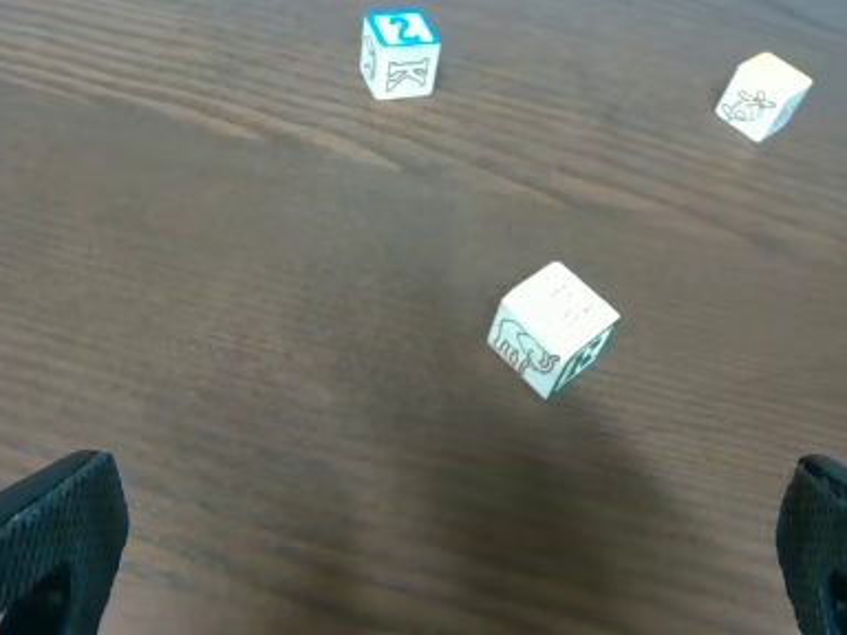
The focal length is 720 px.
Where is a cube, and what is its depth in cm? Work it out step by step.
Position in the image: (552, 327)
Edge pixels: (512, 367), (590, 289)
Size in the image = √((590 − 512)² + (367 − 289)²) = 110 px
Real size ≈ 3.8 cm
Distance from the camera = focal length × real size ÷ size in the image = 720 × 3.8 ÷ 110 = 24.9 cm
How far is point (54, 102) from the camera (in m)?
0.308
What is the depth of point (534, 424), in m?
0.244
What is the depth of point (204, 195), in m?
0.288
